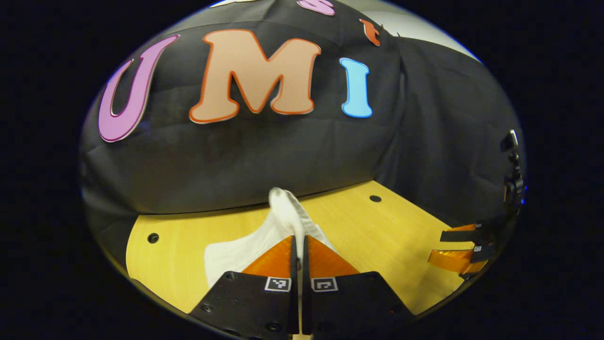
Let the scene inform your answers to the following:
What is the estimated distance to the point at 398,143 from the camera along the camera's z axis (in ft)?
2.209

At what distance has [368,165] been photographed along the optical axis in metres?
0.597

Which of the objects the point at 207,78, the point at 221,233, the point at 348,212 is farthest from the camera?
the point at 348,212

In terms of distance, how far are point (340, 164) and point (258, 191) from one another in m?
0.293

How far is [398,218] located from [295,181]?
37.8 centimetres

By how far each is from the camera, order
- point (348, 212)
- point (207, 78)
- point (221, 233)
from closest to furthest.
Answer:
point (207, 78) → point (221, 233) → point (348, 212)

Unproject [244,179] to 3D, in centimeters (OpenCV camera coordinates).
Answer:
(-14.9, 1.9, 37.2)

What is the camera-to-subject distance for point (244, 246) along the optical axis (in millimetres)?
285

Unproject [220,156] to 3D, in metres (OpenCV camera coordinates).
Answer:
(-0.191, -0.044, 0.319)

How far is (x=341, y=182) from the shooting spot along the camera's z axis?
556mm

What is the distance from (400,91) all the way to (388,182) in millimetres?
574

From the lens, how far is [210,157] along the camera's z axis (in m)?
0.307

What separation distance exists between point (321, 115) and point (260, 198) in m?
0.325

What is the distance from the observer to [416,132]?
2.019 ft

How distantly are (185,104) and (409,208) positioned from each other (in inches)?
30.90

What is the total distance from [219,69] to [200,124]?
5.89 inches

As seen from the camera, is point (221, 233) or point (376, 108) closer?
point (221, 233)

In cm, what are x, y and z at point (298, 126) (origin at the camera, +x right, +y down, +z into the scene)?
(-0.8, -13.8, 38.3)

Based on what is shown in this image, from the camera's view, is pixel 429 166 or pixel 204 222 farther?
pixel 429 166

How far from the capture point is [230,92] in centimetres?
26.3

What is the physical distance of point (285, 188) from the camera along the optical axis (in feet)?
1.462

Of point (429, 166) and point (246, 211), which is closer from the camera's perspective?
point (246, 211)

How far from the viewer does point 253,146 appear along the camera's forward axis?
0.349 meters
